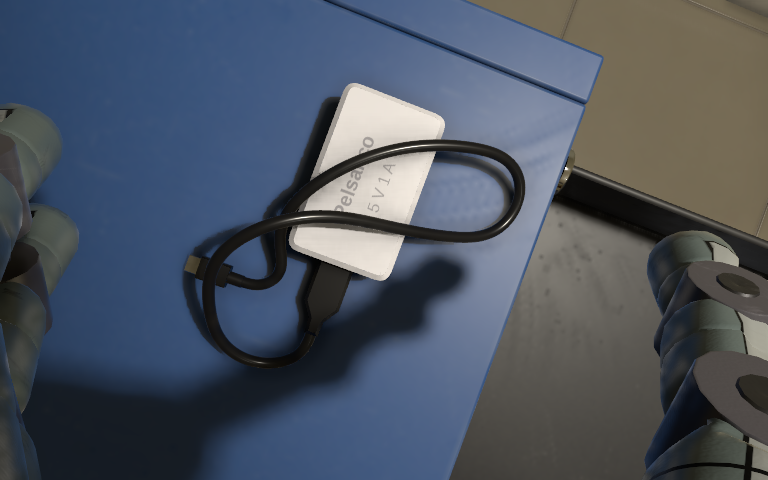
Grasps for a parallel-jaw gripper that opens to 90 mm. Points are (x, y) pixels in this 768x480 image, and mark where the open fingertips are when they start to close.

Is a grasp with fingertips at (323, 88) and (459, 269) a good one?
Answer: Yes

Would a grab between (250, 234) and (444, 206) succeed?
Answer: No

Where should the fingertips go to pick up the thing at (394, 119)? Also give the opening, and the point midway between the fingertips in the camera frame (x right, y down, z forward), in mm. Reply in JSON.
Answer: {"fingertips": [[278, 149], [416, 289]], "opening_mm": 74, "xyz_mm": [-14, -7, 212]}

